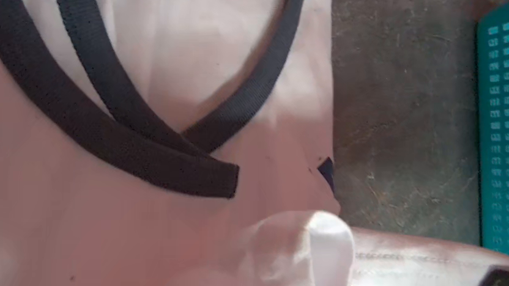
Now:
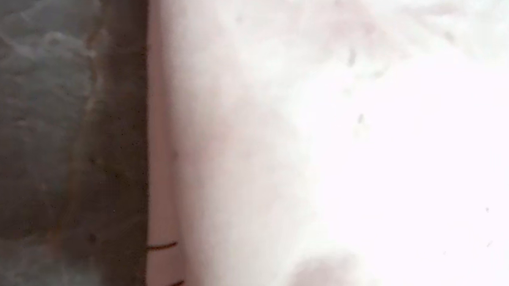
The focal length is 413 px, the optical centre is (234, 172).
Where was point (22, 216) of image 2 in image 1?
out of view
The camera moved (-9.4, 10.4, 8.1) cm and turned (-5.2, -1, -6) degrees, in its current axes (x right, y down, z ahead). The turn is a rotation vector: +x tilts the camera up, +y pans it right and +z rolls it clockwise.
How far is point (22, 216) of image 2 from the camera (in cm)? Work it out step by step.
In image 1: out of view, so can't triangulate
Depth ≈ 7.3 cm
